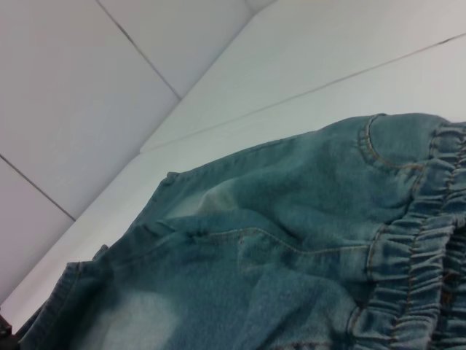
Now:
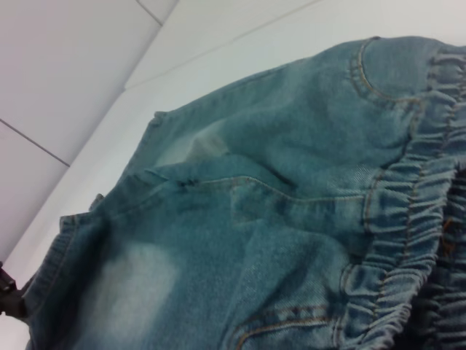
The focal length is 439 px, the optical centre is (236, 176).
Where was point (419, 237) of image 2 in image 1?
[422, 286]
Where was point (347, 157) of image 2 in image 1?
[353, 215]
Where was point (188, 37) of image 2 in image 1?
[205, 110]
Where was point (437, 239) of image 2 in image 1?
[439, 289]
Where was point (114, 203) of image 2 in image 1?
[119, 253]
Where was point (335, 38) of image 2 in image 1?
[344, 116]
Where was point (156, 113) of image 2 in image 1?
[168, 173]
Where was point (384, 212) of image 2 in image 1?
[387, 261]
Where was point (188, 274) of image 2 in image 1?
[189, 322]
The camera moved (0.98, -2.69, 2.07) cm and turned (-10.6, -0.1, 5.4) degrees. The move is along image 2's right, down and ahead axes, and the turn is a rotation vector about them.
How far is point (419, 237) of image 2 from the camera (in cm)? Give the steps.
Same point in image 1: (422, 286)
Lens distortion: small
Corrected for the turn = (422, 286) rotated by (10.6, 0.1, -5.4) degrees = (424, 185)
Shift in y = 185 - 237 = -52 px
Pixels from centre = 185 - 176 = 9 px
Depth = (focal length × move down - pixels from centre × move ahead) / shift = (439 × (-2.69) - 9 × 2.07) / (-52) = (-1180.91 - 18.63) / (-52) = -1199.54 / (-52) = 23.1 cm
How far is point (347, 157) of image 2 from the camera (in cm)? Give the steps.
Same point in image 1: (353, 215)
Lens distortion: small
Corrected for the turn = (353, 215) rotated by (10.6, 0.1, -5.4) degrees = (353, 122)
Shift in y = 122 - 157 = -35 px
Pixels from centre = 122 - 176 = -54 px
Depth = (focal length × move down - pixels from centre × move ahead) / shift = (439 × (-2.69) - (-54) × 2.07) / (-35) = (-1180.91 - (-111.78)) / (-35) = -1069.13 / (-35) = 30.5 cm
